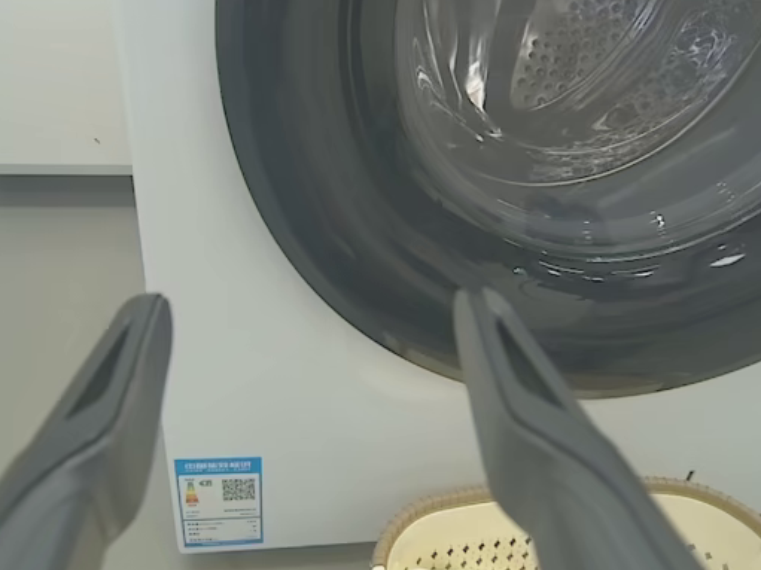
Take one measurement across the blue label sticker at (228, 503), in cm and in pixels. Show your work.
True size ≈ 6.6 cm
Edge pixels: (177, 505), (262, 502)
Size in the image = √((262 - 177)² + (505 - 502)²) = 85 px
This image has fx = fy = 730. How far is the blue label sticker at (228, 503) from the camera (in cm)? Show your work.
Depth = focal length × true size / size in the image = 730 × 6.6 / 85 = 56.7 cm
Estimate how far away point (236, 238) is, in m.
0.445
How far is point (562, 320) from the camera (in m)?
0.459
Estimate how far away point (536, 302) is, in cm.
45.5
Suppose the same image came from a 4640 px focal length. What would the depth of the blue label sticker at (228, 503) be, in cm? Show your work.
Depth = focal length × true size / size in the image = 4640 × 6.6 / 85 = 360.3 cm
